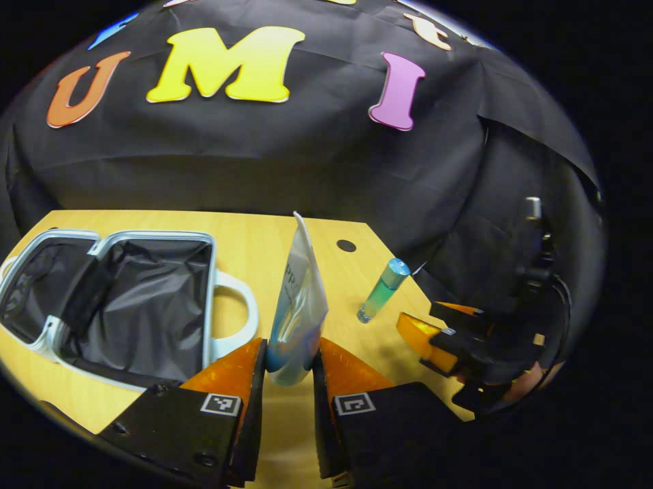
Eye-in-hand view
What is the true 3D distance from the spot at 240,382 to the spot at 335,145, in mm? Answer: Around 542 millimetres, point to point.
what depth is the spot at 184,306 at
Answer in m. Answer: 0.255 metres, roughly.
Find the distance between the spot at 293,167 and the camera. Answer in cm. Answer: Roughly 49.2 centimetres from the viewpoint.
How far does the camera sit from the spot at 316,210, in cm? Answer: Around 59.8 centimetres.
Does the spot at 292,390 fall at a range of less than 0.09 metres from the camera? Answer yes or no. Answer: No
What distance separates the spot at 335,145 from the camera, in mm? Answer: The depth is 481 millimetres.
